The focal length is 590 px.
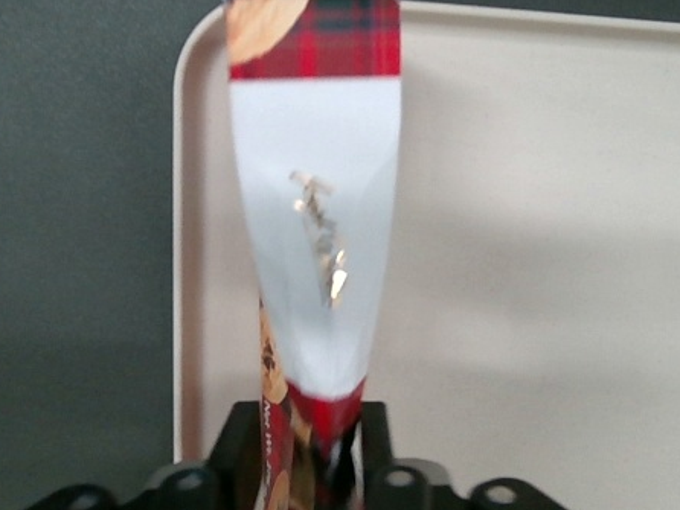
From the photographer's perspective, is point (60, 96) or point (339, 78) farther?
point (60, 96)

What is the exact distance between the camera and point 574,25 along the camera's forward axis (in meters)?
0.212

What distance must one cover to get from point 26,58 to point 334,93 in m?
0.142

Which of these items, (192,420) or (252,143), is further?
(192,420)

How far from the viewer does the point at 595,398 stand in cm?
24.8

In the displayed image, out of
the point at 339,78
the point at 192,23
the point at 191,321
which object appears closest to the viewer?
the point at 339,78

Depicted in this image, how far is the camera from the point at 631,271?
23.7 cm

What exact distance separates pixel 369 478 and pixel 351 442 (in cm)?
2.0

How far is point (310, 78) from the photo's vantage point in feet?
0.393

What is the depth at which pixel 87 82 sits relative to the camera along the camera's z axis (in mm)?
208

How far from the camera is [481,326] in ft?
0.778

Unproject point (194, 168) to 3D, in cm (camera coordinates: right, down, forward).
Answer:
(-5.3, -3.2, 21.5)

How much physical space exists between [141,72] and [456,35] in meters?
0.114

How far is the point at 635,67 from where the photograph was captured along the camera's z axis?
220mm

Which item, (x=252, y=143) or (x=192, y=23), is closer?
(x=252, y=143)

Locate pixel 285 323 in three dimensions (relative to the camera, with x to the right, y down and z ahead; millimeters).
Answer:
(-12, 15, 131)

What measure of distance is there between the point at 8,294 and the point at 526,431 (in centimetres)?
21.3

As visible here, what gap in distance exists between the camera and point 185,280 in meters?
0.223

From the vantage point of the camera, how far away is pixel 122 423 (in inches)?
9.31

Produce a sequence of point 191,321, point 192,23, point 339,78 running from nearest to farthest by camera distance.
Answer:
1. point 339,78
2. point 192,23
3. point 191,321

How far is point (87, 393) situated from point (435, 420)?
13.9cm

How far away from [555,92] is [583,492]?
0.559 feet

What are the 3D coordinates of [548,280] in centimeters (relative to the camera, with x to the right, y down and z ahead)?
(8.3, 1.0, 23.5)
